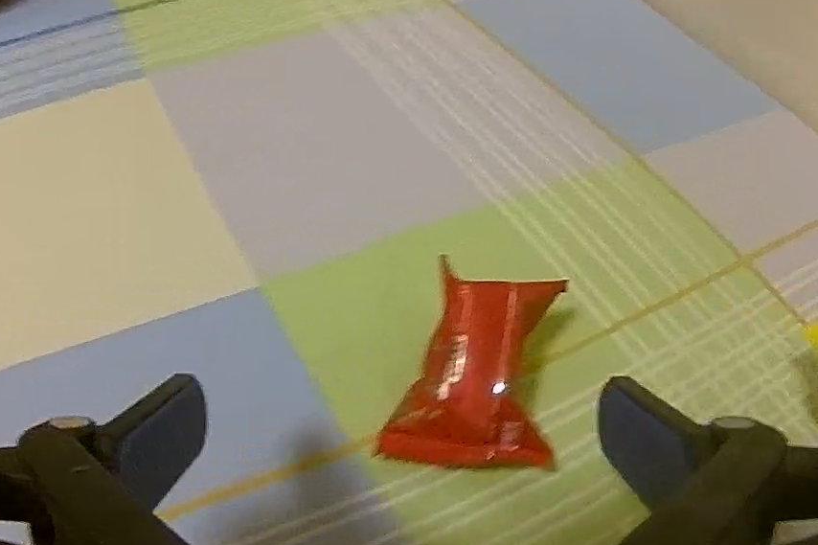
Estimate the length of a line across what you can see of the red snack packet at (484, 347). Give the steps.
Real span ≈ 5.6 cm
Edge pixels: (461, 468), (497, 280)
Span in pixels = sqrt((497 - 461)^2 + (468 - 280)^2) = 191 px
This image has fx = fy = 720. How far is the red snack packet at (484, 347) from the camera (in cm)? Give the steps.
Depth = focal length * real span / span in pixels = 720 * 5.6 / 191 = 21.1 cm
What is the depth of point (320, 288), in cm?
24.9
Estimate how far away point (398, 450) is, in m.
0.202
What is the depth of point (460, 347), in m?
0.203
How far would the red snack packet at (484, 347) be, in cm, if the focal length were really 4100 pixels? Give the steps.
Depth = focal length * real span / span in pixels = 4100 * 5.6 / 191 = 120.2 cm
